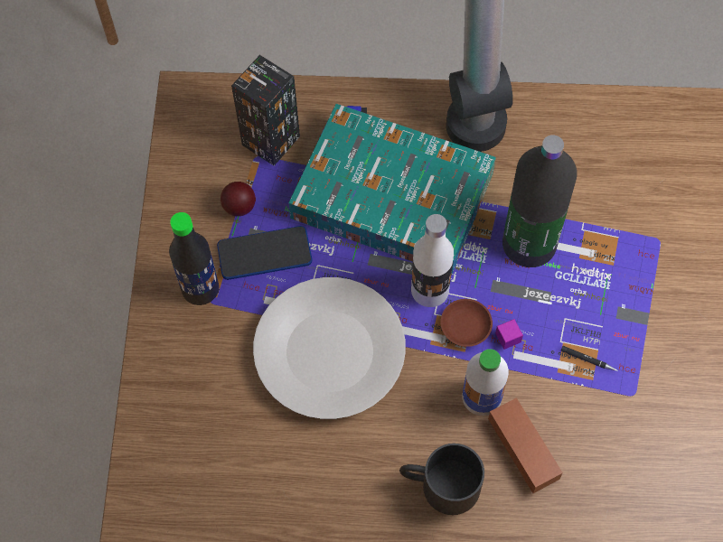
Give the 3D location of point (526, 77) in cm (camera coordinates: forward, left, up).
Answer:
(332.2, -41.5, 48.8)

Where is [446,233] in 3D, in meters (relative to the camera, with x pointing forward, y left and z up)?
(2.069, -0.134, 0.059)

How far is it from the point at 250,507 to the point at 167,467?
14.0 centimetres

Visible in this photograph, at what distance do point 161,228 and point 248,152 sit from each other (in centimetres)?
19.8

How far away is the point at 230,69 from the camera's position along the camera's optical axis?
10.961 ft

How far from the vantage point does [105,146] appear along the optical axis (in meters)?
3.25

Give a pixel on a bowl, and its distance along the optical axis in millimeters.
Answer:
(466, 322), 2061 millimeters

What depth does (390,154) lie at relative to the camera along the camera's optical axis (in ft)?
6.99

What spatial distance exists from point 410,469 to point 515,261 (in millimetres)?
403

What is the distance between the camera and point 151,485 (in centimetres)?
196.0

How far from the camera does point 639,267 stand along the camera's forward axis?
6.898 ft

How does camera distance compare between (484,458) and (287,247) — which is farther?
(287,247)

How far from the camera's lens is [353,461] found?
1.97 meters

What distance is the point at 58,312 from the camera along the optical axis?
3.06 meters

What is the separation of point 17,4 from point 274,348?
178.3cm

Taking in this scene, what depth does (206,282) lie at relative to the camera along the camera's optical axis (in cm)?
202.0

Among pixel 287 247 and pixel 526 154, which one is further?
pixel 287 247

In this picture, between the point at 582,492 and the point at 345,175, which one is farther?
the point at 345,175

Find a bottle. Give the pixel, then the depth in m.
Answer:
[432,264], 1.943 m
